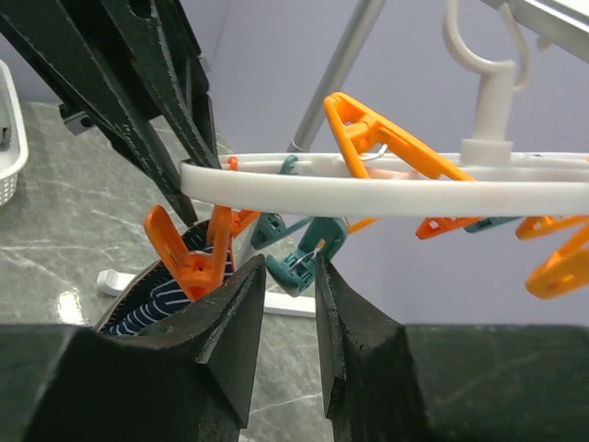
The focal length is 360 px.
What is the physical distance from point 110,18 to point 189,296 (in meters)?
0.12

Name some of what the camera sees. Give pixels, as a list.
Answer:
- hanger (368, 184)

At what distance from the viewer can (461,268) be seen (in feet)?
1.64

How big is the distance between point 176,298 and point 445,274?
412 mm

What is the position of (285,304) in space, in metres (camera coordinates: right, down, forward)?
(-0.027, 0.144, 0.615)

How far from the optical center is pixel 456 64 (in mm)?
467

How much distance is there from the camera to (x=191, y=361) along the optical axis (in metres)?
0.06

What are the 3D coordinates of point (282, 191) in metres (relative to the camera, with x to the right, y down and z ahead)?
(-0.006, -0.009, 0.114)

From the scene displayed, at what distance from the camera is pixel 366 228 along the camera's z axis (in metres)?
0.61

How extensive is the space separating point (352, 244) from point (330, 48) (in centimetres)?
34.1

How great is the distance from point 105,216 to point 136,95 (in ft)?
1.74

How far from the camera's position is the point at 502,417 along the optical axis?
2.9cm

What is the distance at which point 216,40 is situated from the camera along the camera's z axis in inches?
34.29

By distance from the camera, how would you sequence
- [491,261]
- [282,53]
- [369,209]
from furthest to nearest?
[282,53] > [491,261] > [369,209]

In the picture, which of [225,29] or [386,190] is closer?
[386,190]

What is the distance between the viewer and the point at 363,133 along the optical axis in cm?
14.5

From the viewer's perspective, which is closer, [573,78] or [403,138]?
[403,138]

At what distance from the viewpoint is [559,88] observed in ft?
1.27
